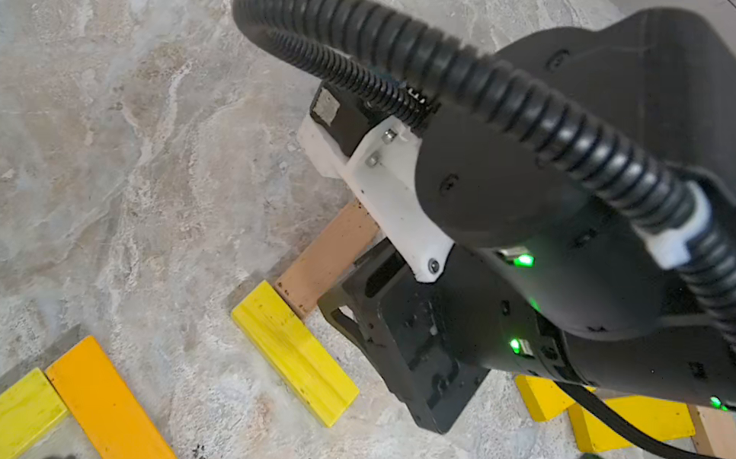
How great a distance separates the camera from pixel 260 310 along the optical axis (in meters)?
0.323

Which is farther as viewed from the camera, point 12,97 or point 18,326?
point 12,97

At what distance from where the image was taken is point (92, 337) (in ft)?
0.918

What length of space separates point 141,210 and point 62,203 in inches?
1.88

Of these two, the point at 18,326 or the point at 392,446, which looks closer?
the point at 18,326

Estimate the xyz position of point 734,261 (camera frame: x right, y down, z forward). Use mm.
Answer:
(63, 5, 95)

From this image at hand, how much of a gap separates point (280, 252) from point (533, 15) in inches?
14.15

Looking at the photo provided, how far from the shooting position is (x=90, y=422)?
0.884 ft

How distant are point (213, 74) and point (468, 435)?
300mm

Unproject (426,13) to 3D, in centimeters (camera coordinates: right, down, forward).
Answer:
(5.3, -19.1, 47.1)

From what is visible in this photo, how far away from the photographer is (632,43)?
0.113 metres

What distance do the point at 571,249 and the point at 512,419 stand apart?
28.5 cm

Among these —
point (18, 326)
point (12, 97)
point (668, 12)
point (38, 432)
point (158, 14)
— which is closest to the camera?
point (668, 12)

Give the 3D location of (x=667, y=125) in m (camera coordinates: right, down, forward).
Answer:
(0.054, -0.018, 0.097)

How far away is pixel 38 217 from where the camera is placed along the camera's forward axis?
0.302 metres

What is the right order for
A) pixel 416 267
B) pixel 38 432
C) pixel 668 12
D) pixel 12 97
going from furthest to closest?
pixel 12 97, pixel 38 432, pixel 416 267, pixel 668 12

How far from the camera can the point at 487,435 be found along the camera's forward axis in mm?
359

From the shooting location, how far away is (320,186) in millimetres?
375

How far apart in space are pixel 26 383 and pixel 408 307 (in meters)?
0.208

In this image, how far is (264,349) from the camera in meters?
0.319

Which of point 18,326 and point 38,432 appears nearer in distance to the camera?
point 38,432

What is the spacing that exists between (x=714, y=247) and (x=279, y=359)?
26.3cm

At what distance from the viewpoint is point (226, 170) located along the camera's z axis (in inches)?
13.94
